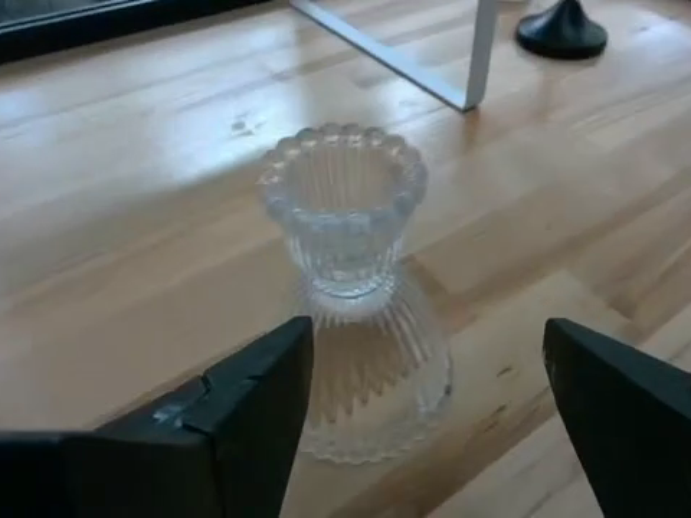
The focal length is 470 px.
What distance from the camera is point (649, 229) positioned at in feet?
0.73

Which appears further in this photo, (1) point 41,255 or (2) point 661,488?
(1) point 41,255

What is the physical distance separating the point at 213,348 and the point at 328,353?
47 millimetres

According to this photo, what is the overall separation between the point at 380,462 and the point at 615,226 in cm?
16.7

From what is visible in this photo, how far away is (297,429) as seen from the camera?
96 millimetres

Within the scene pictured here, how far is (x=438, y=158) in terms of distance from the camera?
26.9cm

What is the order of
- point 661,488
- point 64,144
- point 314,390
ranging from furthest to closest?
1. point 64,144
2. point 314,390
3. point 661,488

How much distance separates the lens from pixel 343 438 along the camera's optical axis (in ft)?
0.54

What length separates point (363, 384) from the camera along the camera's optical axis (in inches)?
6.97

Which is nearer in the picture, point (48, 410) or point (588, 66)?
point (48, 410)

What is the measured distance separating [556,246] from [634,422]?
0.541ft

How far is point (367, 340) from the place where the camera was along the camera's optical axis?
0.19 meters

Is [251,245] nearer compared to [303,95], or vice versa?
[251,245]

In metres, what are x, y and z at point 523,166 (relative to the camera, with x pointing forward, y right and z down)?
(0.262, 0.103, -0.054)

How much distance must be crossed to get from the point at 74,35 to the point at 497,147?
341 millimetres

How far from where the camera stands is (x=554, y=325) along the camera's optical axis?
0.313 ft

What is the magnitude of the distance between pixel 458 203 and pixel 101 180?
7.72 inches

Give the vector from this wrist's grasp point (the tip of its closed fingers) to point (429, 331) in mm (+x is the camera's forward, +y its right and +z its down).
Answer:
(83, 16, 10)

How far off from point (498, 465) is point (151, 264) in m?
0.17

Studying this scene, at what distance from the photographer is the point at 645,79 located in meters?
0.33

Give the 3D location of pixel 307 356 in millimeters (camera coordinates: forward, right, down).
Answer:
(101, -8, 21)

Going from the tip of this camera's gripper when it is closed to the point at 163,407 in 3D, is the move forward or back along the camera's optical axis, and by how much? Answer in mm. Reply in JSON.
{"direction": "back", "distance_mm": 42}

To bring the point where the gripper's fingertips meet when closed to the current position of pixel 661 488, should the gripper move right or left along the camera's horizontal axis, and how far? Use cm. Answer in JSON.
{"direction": "right", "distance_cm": 2.6}

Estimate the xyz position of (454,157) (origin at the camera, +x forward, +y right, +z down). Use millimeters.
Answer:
(270, 64, -60)

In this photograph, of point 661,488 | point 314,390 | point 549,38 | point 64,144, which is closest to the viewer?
point 661,488

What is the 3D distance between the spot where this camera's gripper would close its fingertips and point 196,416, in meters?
0.06

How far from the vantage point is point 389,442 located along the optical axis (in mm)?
162
